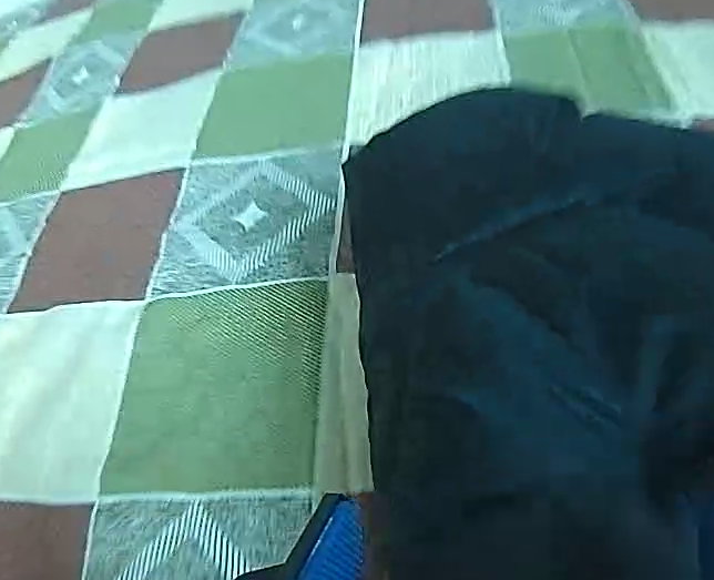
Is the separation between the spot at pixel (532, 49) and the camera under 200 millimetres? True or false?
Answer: False
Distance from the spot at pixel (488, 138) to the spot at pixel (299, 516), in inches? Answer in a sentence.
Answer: The actual distance between the spot at pixel (299, 516) and the spot at pixel (488, 138) is close to 5.9 inches.
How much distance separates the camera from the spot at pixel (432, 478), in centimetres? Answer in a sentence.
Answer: The range from the camera to the spot at pixel (432, 478) is 16.3 centimetres.
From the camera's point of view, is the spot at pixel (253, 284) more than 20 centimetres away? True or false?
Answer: True
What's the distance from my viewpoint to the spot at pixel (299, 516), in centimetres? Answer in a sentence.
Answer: The z-distance from the camera to the spot at pixel (299, 516) is 24.4 centimetres.
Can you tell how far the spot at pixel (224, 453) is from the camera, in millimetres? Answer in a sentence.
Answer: Measured from the camera, the spot at pixel (224, 453) is 270 millimetres away.
